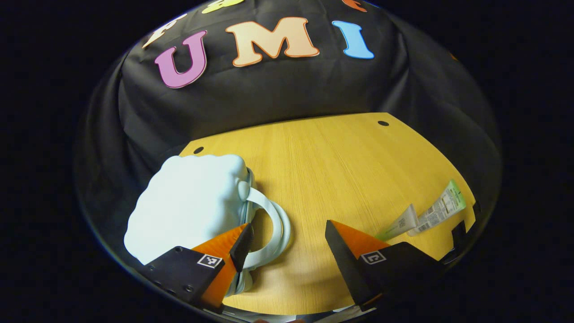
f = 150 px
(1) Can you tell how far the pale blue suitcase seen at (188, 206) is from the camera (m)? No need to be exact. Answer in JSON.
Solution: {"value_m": 0.14}
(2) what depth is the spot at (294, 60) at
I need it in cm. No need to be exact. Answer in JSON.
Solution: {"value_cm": 38}
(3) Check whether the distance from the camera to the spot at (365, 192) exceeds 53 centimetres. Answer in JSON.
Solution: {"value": false}
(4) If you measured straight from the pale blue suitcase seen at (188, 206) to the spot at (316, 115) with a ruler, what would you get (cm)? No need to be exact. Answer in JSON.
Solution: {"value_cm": 58}
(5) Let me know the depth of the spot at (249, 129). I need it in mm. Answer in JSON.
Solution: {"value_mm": 585}
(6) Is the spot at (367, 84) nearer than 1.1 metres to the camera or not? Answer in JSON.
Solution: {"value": true}
